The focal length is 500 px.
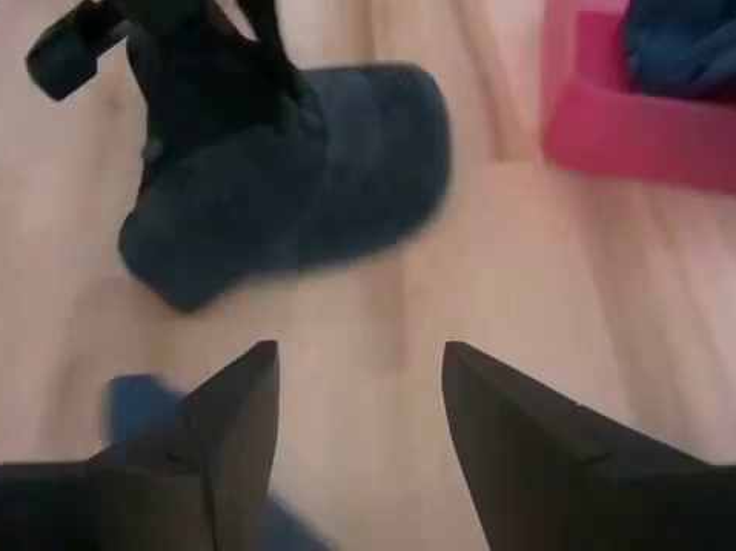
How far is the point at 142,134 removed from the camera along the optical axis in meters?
0.34

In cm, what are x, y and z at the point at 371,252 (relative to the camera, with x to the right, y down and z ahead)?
(0.1, -1.4, 29.9)

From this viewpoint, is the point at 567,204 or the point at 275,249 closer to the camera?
the point at 275,249

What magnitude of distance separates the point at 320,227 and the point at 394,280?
5.3 cm

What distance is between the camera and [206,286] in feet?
0.87

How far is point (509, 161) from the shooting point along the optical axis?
1.113ft

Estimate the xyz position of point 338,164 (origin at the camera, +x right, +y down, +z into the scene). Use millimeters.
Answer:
(-17, -62, 277)

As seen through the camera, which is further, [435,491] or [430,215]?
[430,215]

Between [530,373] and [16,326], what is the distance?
0.29 metres

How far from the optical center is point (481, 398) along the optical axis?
0.291 feet

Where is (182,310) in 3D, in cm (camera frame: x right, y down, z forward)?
(-10.5, 2.0, 27.4)

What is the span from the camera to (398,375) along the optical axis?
266mm

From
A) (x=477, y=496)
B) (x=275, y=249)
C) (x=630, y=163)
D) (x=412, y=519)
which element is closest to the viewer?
(x=477, y=496)

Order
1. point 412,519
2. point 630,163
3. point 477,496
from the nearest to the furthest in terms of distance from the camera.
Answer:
point 477,496
point 412,519
point 630,163

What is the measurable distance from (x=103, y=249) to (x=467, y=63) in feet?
0.95

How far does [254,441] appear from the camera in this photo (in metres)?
0.08

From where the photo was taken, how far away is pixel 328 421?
0.25 metres

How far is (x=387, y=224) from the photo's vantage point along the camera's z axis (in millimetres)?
294

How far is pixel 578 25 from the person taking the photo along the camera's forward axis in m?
0.41

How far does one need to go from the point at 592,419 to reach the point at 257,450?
0.168ft

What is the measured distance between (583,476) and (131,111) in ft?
1.23

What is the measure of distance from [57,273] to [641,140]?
1.161 feet

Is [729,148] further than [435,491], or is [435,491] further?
[729,148]
